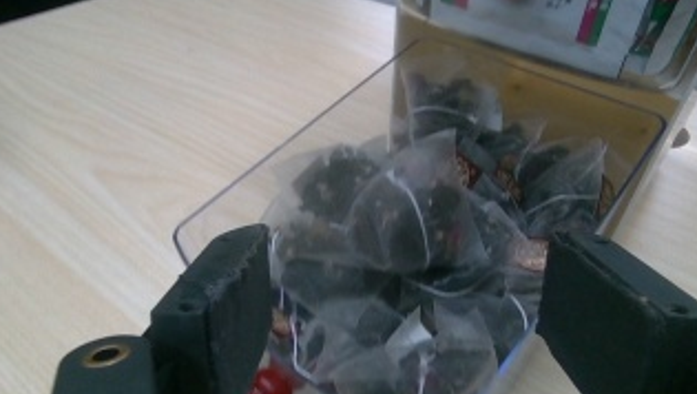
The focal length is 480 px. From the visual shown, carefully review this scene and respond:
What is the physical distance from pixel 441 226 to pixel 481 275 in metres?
0.02

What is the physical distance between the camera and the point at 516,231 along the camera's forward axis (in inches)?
7.27

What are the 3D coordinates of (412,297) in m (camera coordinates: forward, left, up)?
(0.179, -0.024, -0.038)

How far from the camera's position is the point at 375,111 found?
0.23 metres

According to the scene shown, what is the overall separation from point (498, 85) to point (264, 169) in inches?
4.19

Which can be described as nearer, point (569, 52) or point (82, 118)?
point (569, 52)

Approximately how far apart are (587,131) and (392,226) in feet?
0.29

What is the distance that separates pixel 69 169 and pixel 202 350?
0.29 meters

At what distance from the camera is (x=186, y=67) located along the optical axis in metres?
0.41

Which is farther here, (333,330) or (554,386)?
(554,386)

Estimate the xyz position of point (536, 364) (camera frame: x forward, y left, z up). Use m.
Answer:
(0.201, -0.081, -0.072)

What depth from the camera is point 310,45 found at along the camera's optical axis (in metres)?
0.44

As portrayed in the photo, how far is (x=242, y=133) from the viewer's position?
0.34 meters

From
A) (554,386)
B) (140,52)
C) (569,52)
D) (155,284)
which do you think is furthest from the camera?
(140,52)

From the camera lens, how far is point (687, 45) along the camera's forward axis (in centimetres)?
15.8

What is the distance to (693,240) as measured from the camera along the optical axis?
0.26 meters

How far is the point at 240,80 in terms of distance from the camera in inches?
15.43

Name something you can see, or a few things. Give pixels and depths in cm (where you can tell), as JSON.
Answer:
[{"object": "small red knob", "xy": [268, 392], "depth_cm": 15.5}, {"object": "clear drawer", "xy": [414, 291]}]
